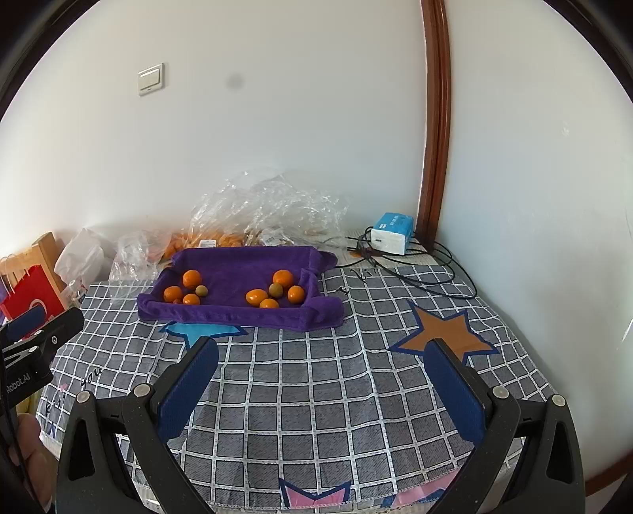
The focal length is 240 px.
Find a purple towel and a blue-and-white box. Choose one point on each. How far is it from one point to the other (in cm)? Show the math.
Purple towel: pixel (232, 272), depth ≈ 52.1 cm
Blue-and-white box: pixel (392, 233), depth ≈ 56.7 cm
Difference across the image ≈ 38.3 cm
Depth difference = 56.7 − 52.1 = 4.6 cm
Distance = √(difference across the image² + depth difference²) = √(38.3² + 4.6²) = 38.6 cm
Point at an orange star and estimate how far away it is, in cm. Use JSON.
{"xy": [453, 329], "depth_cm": 37.7}
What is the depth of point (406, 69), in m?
0.482
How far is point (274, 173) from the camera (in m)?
0.616
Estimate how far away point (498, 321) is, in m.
0.384
